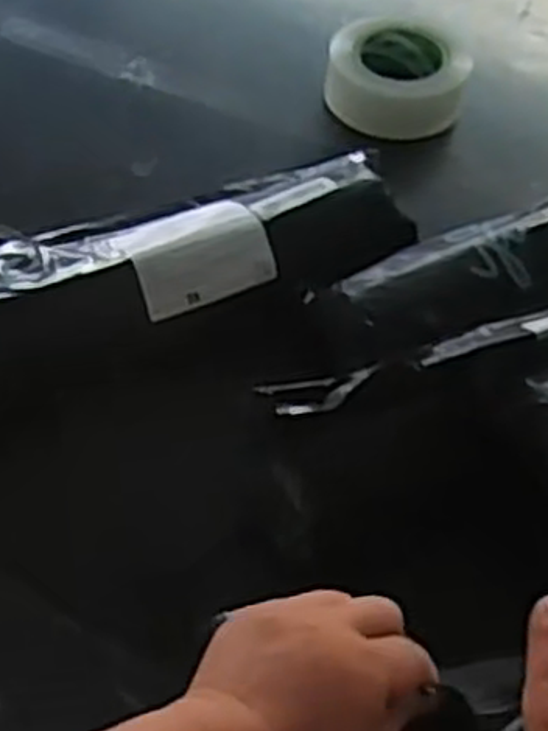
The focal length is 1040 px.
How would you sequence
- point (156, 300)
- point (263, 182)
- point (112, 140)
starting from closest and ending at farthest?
1. point (156, 300)
2. point (263, 182)
3. point (112, 140)

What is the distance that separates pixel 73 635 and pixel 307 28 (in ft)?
2.174

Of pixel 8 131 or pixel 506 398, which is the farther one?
pixel 8 131

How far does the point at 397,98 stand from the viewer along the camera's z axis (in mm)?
937

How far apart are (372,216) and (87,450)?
276 mm

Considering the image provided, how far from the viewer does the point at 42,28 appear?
1.017m

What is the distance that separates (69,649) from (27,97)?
1.760 feet

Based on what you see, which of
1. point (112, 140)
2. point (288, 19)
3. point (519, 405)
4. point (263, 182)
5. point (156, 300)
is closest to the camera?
point (519, 405)

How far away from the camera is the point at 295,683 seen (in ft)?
1.409

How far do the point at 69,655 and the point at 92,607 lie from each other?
0.043 metres

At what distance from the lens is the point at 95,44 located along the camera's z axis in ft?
3.298

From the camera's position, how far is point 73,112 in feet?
3.084

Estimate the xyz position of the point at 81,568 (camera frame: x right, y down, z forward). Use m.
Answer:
(-0.132, 0.140, 0.710)

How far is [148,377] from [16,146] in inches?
11.14

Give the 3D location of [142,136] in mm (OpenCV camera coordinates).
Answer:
(-117, -205, 915)

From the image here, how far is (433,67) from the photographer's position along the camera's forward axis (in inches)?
38.14

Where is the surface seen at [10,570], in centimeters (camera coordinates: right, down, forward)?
(-17.9, 13.9, 69.5)

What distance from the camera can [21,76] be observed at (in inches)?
38.29

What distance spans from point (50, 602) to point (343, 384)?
0.800 ft

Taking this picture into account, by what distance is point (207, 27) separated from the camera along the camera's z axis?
1040 mm

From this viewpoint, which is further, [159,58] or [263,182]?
[159,58]

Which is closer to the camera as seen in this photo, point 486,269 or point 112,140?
point 486,269

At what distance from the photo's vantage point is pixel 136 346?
30.15 inches
